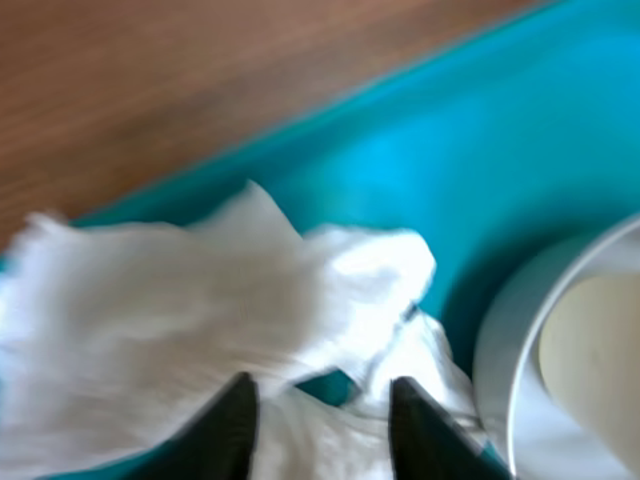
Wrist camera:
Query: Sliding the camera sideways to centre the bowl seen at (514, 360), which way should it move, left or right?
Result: right
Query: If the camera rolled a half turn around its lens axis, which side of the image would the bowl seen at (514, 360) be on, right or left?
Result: left
